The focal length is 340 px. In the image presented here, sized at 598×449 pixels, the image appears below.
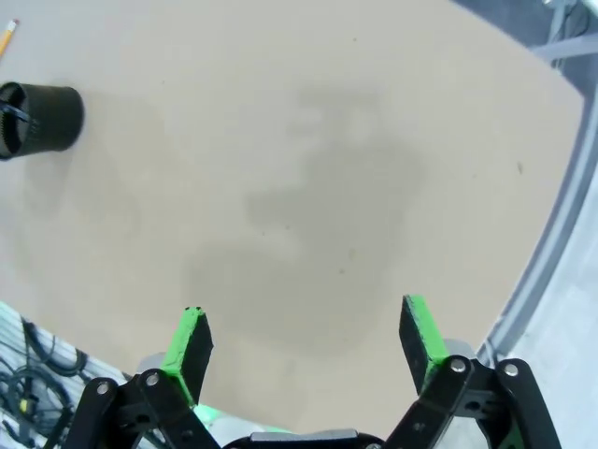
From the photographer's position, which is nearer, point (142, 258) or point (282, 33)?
point (282, 33)

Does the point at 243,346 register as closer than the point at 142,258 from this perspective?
No

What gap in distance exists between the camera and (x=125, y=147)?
0.333 m

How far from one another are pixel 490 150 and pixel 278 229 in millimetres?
250

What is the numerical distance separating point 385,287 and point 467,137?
0.190 metres

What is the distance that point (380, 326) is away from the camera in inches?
15.16

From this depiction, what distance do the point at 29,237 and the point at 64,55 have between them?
0.806 feet

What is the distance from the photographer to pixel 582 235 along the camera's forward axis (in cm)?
100.5

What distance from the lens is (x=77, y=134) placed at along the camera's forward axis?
323 millimetres

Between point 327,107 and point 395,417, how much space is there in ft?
1.379

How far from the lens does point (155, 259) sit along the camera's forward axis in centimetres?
36.7

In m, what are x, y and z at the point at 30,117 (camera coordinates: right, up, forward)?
(-0.252, 0.106, 0.233)

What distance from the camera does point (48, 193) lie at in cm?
34.7

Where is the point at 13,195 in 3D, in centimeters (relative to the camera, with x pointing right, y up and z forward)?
(-39.6, 4.9, 34.8)

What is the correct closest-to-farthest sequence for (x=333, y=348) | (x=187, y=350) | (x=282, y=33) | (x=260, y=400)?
(x=187, y=350)
(x=282, y=33)
(x=333, y=348)
(x=260, y=400)

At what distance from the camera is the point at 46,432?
0.600 m

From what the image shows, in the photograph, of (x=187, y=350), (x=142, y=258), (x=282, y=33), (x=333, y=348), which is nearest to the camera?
(x=187, y=350)

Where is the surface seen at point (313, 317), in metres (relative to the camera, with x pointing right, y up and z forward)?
(0.016, -0.099, 0.382)

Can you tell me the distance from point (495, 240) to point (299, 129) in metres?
0.260

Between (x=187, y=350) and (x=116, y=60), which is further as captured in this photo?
(x=116, y=60)

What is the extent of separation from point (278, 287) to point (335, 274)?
2.54 inches

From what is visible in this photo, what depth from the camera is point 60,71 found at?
0.307 m

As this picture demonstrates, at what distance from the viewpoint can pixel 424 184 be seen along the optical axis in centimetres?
34.2
